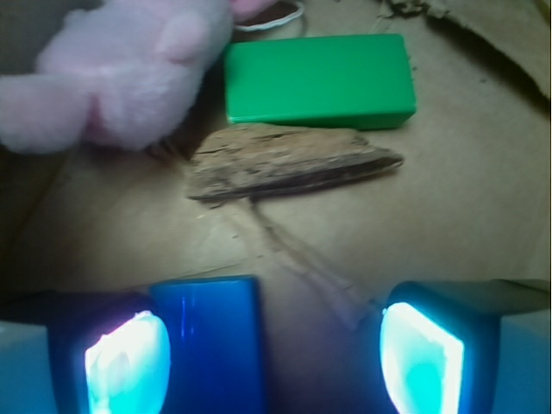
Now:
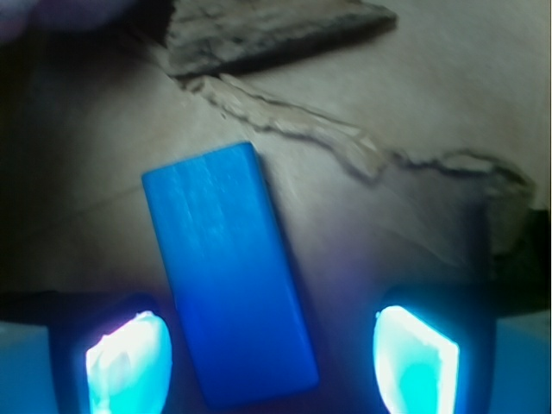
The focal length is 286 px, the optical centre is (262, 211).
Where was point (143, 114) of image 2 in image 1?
[160, 216]
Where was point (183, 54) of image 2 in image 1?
[200, 179]
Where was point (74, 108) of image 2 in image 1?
[99, 200]
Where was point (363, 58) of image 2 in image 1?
[364, 188]
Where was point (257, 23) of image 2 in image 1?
[269, 160]
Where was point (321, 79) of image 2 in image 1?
[323, 204]
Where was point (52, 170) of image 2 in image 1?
[70, 253]
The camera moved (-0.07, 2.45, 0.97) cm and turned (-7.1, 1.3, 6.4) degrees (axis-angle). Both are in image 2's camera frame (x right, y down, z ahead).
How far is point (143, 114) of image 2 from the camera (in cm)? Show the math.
Same point in image 1: (160, 216)
Lens distortion: small
Corrected for the turn = (160, 216) rotated by (7.1, -1.3, -6.4) degrees = (152, 192)
Disparity in y = 192 − 114 = 78 px
Pixels from centre = 192 − 211 = -19 px
Depth = (focal length × move down − pixels from centre × move ahead) / disparity = (286 × 2.45 − (-19) × 0.97) / 78 = (700.7 − (-18.43)) / 78 = 719.13 / 78 = 9.2 cm
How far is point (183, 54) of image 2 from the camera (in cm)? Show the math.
Same point in image 1: (200, 179)
Lens distortion: small
Corrected for the turn = (200, 179) rotated by (7.1, -1.3, -6.4) degrees = (187, 150)
Disparity in y = 150 − 54 = 96 px
Pixels from centre = 150 − 211 = -61 px
Depth = (focal length × move down − pixels from centre × move ahead) / disparity = (286 × 2.45 − (-61) × 0.97) / 96 = (700.7 − (-59.17)) / 96 = 759.87 / 96 = 7.9 cm
